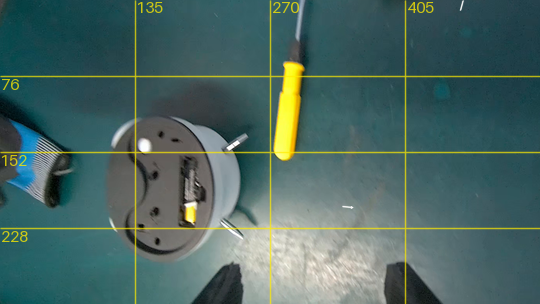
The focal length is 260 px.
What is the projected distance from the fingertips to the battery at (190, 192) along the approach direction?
approximately 115 mm
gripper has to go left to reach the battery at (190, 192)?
yes
